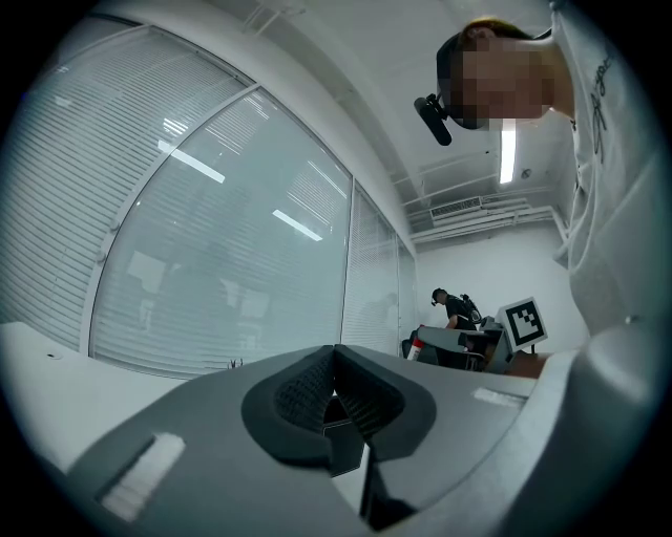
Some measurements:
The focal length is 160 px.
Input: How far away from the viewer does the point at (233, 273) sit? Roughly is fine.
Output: 0.5 m.
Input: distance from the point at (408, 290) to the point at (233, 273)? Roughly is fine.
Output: About 2.4 m apart.
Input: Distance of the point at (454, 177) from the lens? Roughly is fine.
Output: Estimated at 2.2 m.
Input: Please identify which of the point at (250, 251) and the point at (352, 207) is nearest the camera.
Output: The nearer one is the point at (250, 251).
